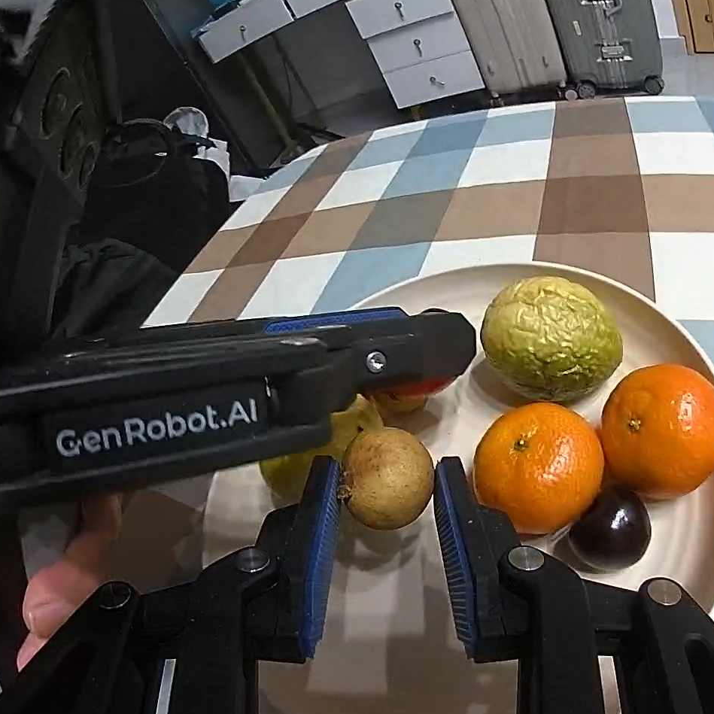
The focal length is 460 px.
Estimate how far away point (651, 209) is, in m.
0.222
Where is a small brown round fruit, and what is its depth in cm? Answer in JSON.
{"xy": [386, 490], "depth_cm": 11.4}
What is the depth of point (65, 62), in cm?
7.4
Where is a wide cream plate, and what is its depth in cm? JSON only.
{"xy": [390, 690], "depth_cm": 12.3}
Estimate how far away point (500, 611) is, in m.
0.069
